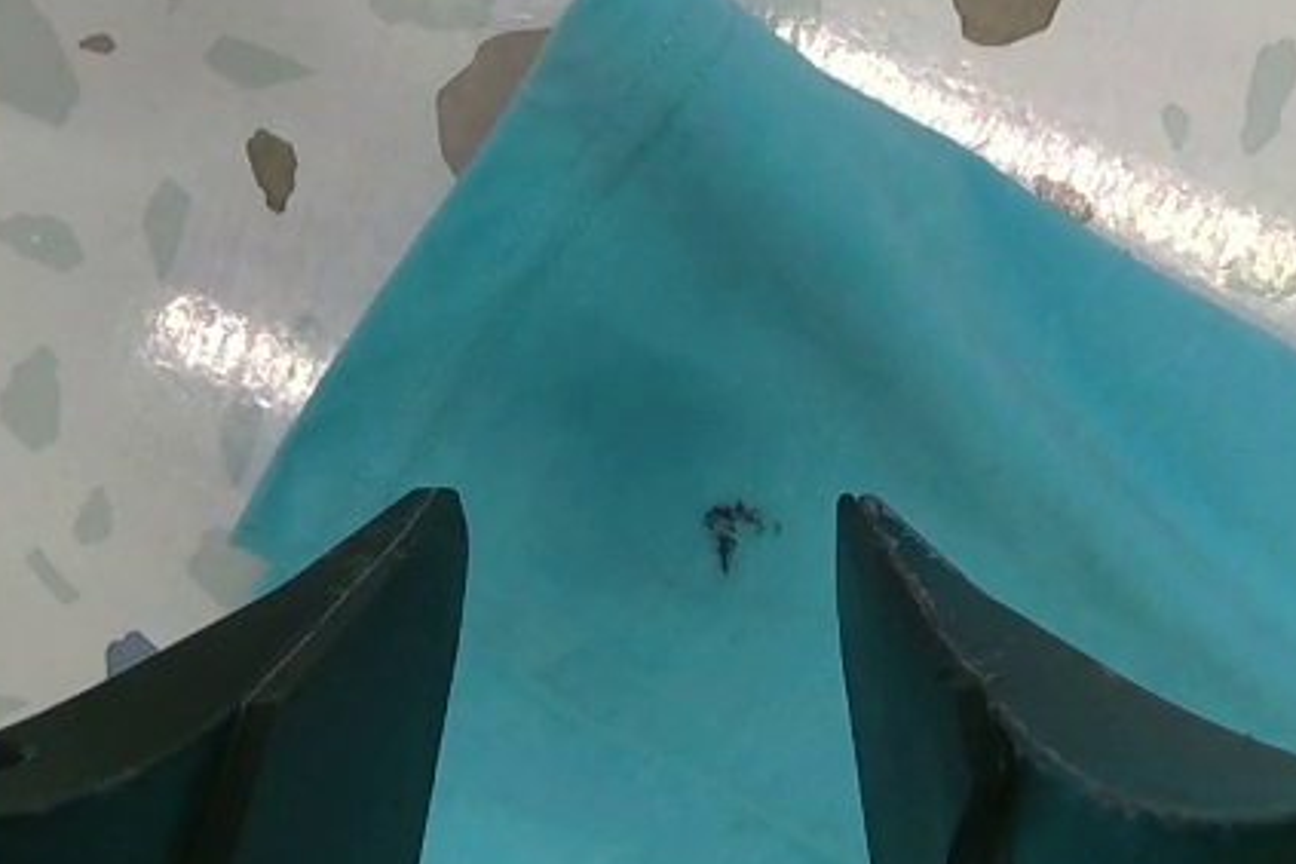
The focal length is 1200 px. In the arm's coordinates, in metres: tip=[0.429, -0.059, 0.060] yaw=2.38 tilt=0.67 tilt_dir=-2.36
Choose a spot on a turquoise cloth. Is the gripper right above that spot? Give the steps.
Turquoise cloth: pixel (709, 286)
Where the gripper would land: (651, 425)
Gap right in the picture: about 0.010 m
Gap up in the picture: about 0.023 m
Picture right, in the arm's axes = (cos(yaw), sin(yaw)) = (cos(2.38), sin(2.38)) = (-0.724, 0.690)
Picture up, in the arm's axes = (-sin(yaw), cos(yaw)) = (-0.690, -0.724)
Move = gap right * picture right + gap up * picture up = 0.010 * (-0.724, 0.690) + 0.023 * (-0.690, -0.724) = (-0.023, -0.010) m
Goal = tip + move = (0.429, -0.059) + (-0.023, -0.010) = (0.406, -0.069) m
Length of the move = sqrt((-0.023)^2 + (-0.010)^2) = 0.025 m
Lined up (within 0.02 m)? 0.025 >= 0.02, so no
